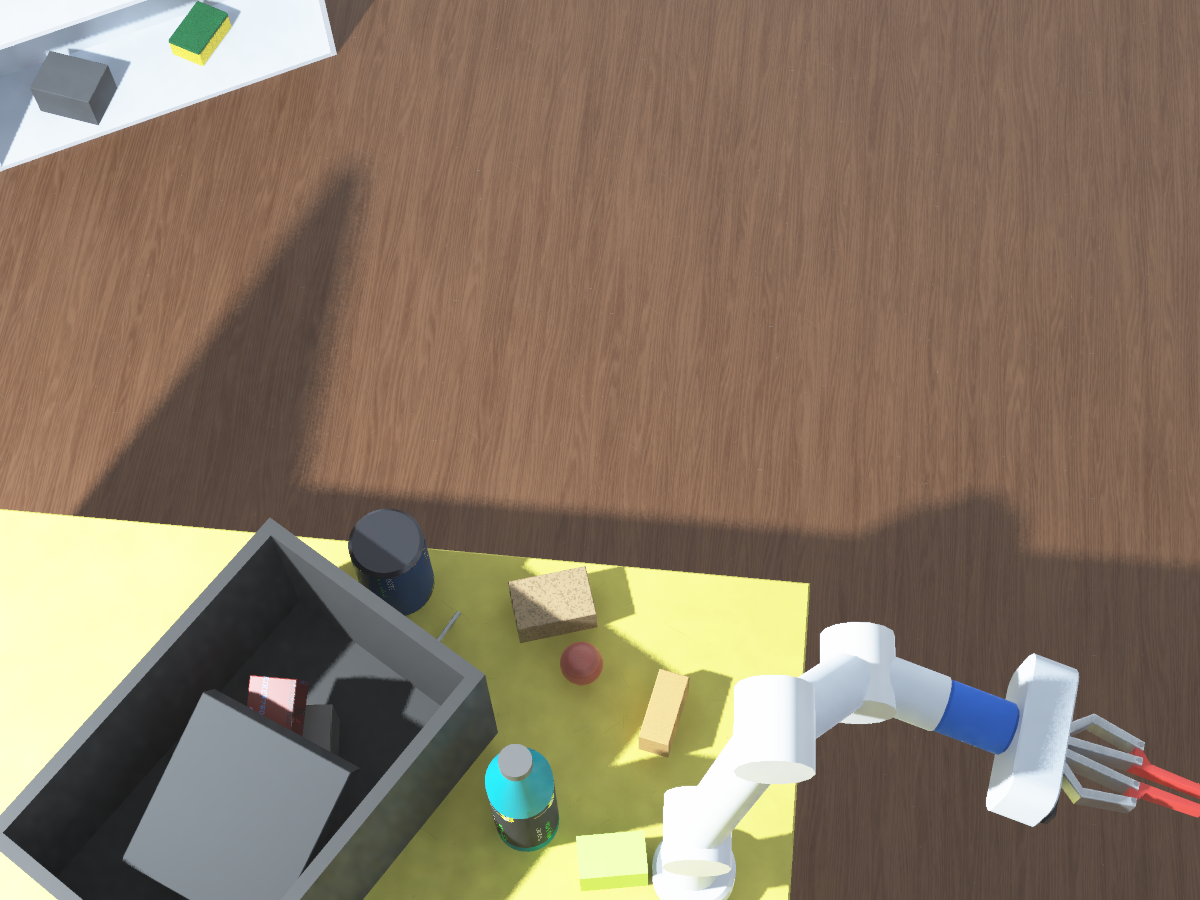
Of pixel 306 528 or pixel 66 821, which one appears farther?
pixel 306 528

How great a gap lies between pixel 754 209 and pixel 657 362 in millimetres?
307

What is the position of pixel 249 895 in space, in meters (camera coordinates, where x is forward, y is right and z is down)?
(1.734, -0.316, 0.402)

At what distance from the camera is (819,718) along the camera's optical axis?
142.6 cm

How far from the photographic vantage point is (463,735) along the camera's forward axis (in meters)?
1.789

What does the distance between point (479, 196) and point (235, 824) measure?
144.9 cm

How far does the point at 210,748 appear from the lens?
1.743 m

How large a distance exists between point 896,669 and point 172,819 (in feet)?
2.244

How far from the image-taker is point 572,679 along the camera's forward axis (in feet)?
6.173

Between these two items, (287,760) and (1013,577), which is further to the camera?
(1013,577)

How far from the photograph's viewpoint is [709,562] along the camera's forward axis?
2.701 meters

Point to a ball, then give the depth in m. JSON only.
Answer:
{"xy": [581, 663], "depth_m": 1.874}

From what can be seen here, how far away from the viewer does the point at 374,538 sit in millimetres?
1862

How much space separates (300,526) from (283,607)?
824mm

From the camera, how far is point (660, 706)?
1.853m

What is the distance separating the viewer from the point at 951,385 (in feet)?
9.242

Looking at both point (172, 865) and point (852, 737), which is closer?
point (172, 865)

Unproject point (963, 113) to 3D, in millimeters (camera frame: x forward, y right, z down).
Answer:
(3029, 573, -530)
